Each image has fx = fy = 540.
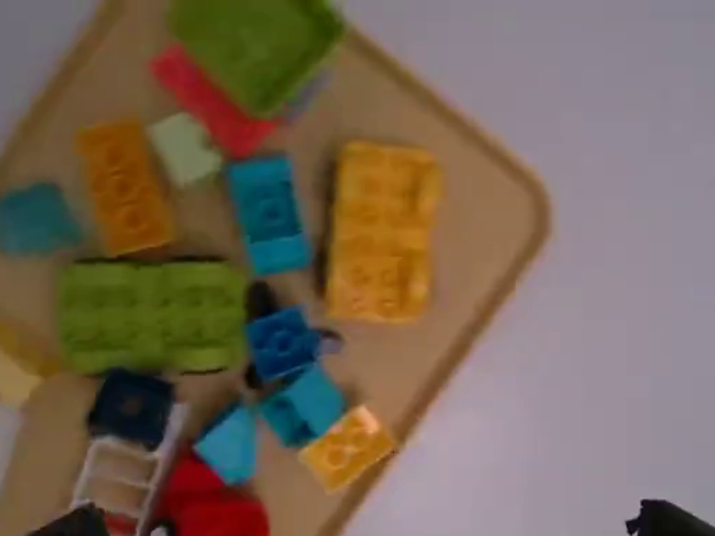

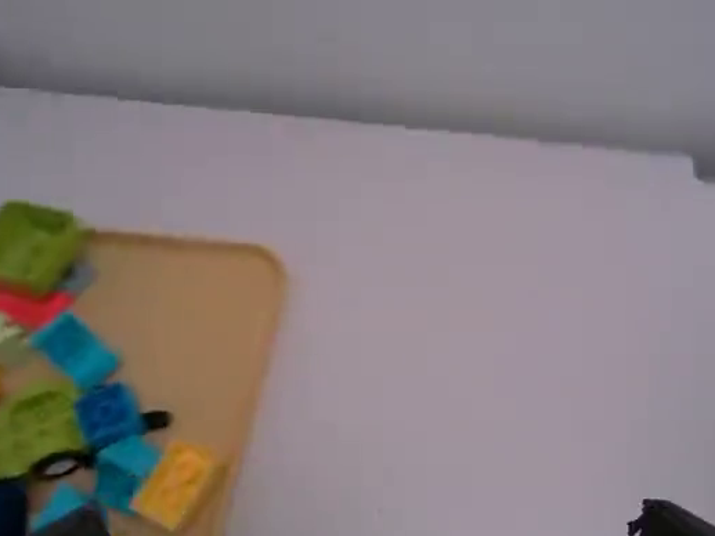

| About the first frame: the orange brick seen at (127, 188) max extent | 0.065 metres. |
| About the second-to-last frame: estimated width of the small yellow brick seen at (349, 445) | 0.033 metres. |
